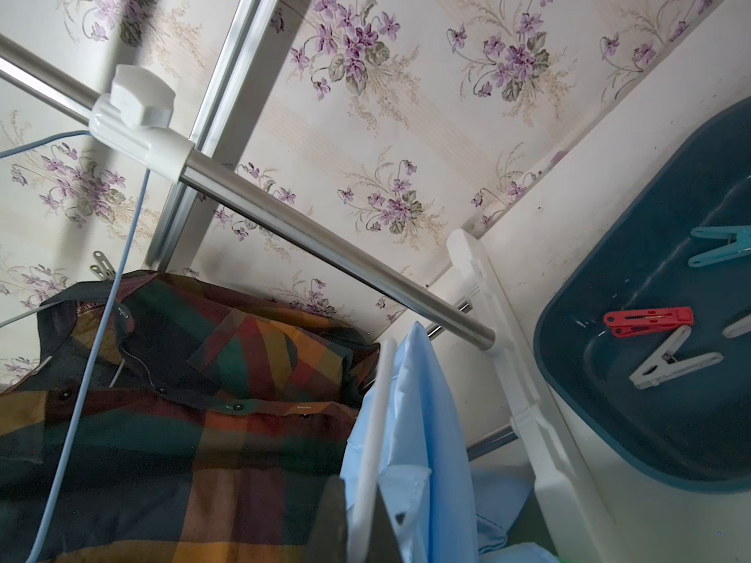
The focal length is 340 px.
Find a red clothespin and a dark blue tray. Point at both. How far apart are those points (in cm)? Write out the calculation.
Red clothespin: pixel (650, 320), depth ≈ 27.8 cm
Dark blue tray: pixel (718, 429), depth ≈ 23.7 cm
Difference in the image plane ≈ 7.0 cm
Depth difference = 27.8 − 23.7 = 4.1 cm
Distance = √(difference in the image plane² + depth difference²) = √(7.0² + 4.1²) = 8.1 cm
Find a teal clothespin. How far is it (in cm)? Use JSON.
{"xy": [749, 239], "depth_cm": 25.3}
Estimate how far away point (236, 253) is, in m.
0.557
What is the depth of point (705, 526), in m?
0.227
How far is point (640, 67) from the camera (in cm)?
42.3
